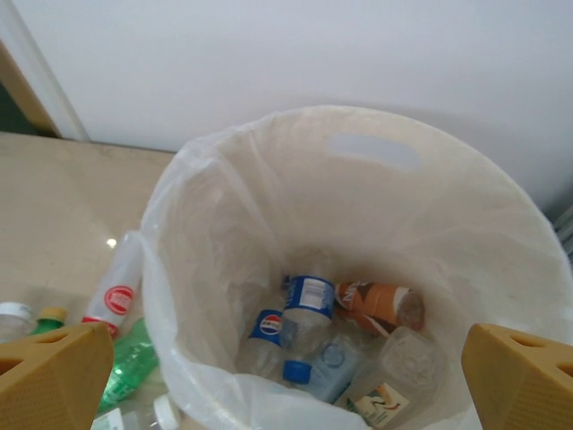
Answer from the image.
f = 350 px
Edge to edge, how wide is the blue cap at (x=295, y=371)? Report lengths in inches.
about 1.2 in
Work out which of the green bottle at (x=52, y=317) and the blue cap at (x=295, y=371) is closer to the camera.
the blue cap
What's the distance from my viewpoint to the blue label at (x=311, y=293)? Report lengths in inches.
about 16.1 in
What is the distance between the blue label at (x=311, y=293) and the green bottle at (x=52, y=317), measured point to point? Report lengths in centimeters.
about 33.5 cm
